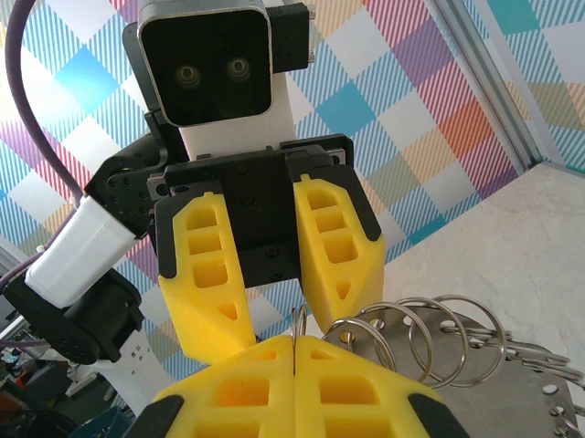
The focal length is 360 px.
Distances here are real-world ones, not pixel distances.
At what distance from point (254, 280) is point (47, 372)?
13.854 feet

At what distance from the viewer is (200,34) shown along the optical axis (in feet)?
0.392

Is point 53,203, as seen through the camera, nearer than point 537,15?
No

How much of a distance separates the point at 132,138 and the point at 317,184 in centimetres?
66.7

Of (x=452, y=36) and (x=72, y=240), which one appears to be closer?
(x=72, y=240)

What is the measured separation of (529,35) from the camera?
1.694ft

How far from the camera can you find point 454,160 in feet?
2.433

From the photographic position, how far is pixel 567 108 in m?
0.547

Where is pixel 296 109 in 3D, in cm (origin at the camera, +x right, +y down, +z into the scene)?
(1.6, -21.6, 69.7)

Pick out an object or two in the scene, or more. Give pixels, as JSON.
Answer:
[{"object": "small split ring", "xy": [296, 319]}]

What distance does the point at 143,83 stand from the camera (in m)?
0.221

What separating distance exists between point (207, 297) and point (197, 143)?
0.089 m

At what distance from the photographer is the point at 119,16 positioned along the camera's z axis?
63.3 cm

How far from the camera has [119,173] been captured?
0.820ft

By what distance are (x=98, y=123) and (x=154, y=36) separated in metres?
0.682

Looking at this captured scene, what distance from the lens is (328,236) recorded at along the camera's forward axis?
0.410 ft

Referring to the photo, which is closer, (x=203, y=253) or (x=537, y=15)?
(x=203, y=253)

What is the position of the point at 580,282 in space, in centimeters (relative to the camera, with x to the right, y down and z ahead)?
(37.2, 7.9, 45.3)
